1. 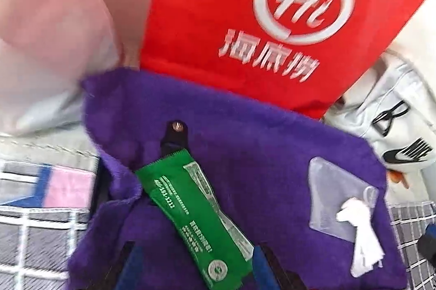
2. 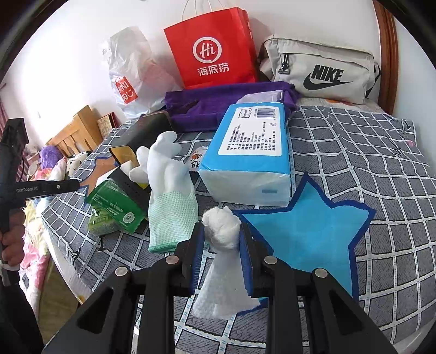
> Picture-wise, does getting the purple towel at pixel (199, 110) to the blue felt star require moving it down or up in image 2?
Down
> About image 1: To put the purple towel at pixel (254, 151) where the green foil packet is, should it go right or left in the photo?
Left
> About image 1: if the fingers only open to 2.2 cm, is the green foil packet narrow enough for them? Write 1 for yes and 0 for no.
0
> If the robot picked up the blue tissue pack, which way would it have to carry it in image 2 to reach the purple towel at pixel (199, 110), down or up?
Up
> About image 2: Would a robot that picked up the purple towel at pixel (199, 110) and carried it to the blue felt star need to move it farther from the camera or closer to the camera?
Closer
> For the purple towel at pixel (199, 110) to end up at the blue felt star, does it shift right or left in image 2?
Right
